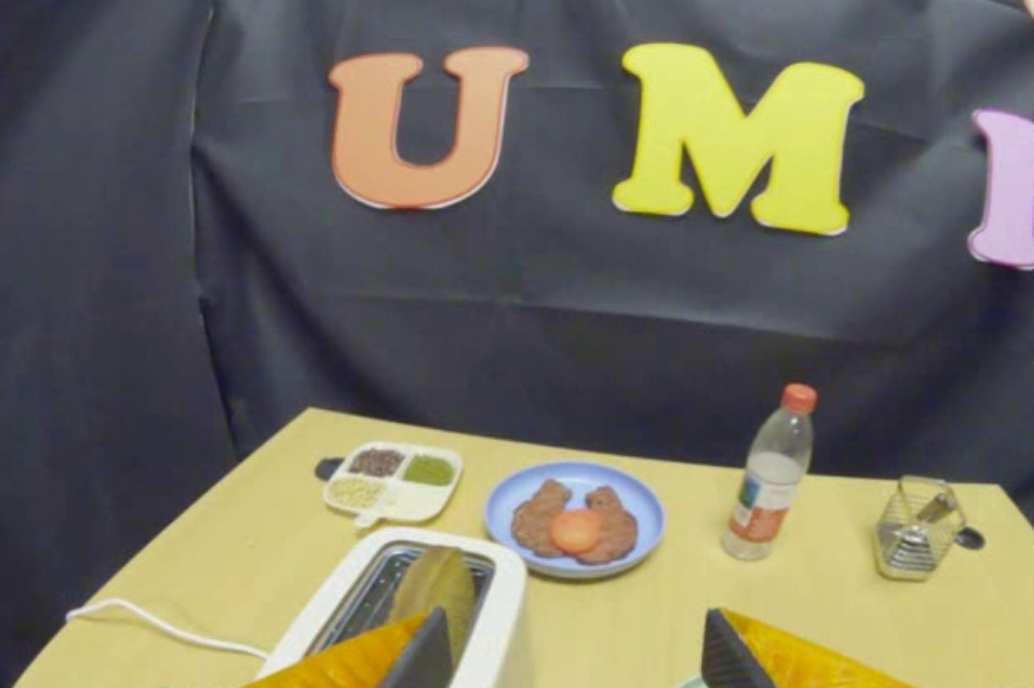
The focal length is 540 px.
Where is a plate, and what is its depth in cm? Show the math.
Pixel: (586, 477)
Edges: (485, 521), (663, 521)
Size in the image = 663 - 485 = 178 px
True size: about 19.9 cm
Distance = focal length * true size / size in the image = 540 * 19.9 / 178 = 60.4 cm
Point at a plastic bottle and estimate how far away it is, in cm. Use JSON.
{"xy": [781, 452], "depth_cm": 50.3}
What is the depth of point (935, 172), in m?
0.651
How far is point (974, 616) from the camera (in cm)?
44.5
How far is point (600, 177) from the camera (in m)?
0.725
